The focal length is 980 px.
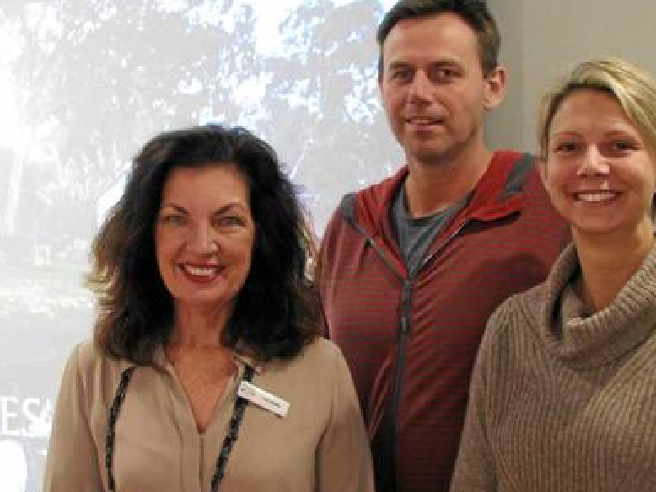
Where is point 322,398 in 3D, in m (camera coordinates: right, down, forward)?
(-0.01, 0.24, 1.51)

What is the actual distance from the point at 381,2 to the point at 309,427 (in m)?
1.17

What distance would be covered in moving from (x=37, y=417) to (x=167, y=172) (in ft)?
4.90

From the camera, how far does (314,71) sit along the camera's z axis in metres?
2.39

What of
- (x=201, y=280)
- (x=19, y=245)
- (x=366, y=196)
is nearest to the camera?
(x=201, y=280)

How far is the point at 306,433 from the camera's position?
1478mm

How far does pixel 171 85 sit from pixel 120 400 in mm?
1257

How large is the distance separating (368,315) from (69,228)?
1.31 meters

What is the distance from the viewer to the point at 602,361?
4.26ft

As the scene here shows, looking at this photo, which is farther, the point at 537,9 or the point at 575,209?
the point at 537,9

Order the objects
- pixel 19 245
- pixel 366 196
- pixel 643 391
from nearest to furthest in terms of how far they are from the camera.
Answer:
pixel 643 391 → pixel 366 196 → pixel 19 245

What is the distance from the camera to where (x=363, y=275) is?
1750 millimetres

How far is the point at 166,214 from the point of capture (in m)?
1.54

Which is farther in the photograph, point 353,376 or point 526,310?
point 353,376

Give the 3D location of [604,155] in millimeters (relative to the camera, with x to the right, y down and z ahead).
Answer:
(375, -122, 1323)

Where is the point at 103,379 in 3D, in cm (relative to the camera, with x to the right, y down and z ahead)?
(-35, 21, 154)

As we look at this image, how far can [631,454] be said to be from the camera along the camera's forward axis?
49.0 inches

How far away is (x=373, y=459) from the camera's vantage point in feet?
5.60

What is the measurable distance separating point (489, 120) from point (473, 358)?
0.76m

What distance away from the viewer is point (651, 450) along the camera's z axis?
1.23 metres

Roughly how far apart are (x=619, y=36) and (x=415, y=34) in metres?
0.60

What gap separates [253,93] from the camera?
247cm

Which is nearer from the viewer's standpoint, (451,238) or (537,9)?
(451,238)
